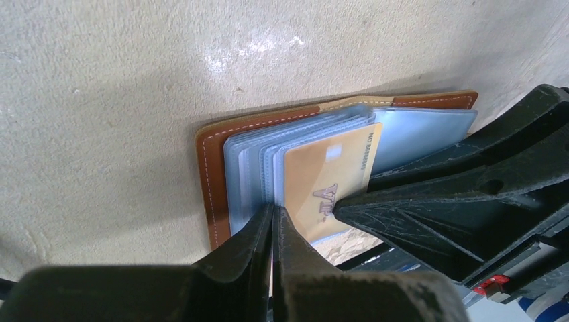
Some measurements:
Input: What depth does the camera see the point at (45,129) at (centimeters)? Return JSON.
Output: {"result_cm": 9}
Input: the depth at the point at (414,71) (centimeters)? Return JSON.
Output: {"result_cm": 15}
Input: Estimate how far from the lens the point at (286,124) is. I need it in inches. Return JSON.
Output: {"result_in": 5}
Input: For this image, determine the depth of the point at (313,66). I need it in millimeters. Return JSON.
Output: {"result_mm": 124}
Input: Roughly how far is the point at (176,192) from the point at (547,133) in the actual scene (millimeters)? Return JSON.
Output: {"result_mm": 173}
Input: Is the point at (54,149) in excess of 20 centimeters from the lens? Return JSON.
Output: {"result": false}
